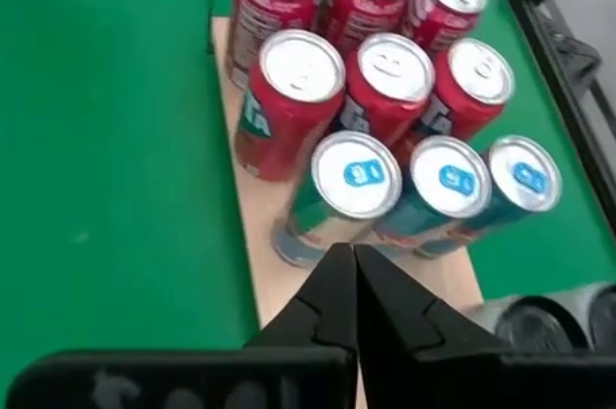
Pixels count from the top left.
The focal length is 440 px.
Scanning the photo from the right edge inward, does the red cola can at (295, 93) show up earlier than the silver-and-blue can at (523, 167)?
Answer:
no
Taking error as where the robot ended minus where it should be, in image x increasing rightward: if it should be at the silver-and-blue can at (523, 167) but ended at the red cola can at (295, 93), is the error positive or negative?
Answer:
negative
